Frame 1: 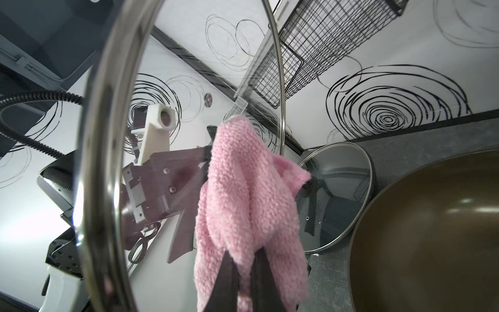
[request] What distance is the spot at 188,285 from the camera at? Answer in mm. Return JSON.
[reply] {"estimate_mm": 723}
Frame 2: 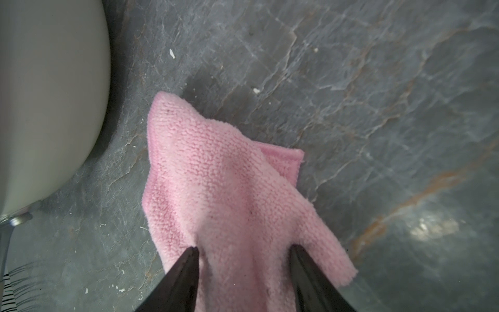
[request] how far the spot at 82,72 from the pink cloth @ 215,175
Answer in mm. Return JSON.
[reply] {"estimate_mm": 128}
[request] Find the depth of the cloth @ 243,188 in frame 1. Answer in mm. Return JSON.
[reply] {"estimate_mm": 87}
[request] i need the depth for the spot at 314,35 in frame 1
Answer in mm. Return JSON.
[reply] {"estimate_mm": 395}
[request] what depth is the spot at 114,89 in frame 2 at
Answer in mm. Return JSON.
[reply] {"estimate_mm": 182}
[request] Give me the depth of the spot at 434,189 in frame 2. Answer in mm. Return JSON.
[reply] {"estimate_mm": 75}
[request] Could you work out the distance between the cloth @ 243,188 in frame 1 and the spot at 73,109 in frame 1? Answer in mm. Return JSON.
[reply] {"estimate_mm": 895}
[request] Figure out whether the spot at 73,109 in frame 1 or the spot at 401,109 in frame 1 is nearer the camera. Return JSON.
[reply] {"estimate": "spot at 401,109 in frame 1"}
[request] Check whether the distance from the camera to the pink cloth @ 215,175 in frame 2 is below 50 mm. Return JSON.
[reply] {"estimate": false}
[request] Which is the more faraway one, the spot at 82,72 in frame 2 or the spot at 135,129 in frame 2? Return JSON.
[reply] {"estimate": "spot at 135,129 in frame 2"}
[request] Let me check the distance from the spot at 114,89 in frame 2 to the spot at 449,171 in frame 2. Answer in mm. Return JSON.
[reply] {"estimate_mm": 258}
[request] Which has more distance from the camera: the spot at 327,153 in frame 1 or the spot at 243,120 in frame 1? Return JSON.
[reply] {"estimate": "spot at 327,153 in frame 1"}
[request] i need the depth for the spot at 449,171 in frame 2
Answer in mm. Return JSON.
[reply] {"estimate_mm": 73}
